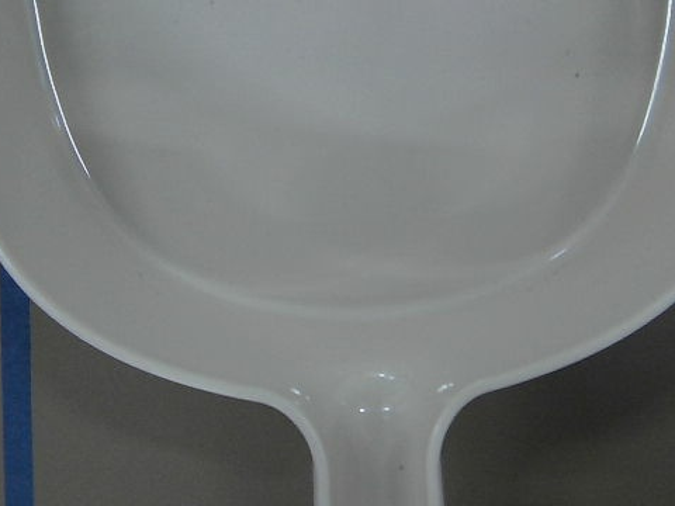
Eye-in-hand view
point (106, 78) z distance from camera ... 21 cm
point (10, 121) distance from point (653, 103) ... 20 cm
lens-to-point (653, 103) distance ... 21 cm
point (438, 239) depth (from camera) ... 21 cm
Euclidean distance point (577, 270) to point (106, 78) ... 16 cm
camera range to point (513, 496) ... 22 cm
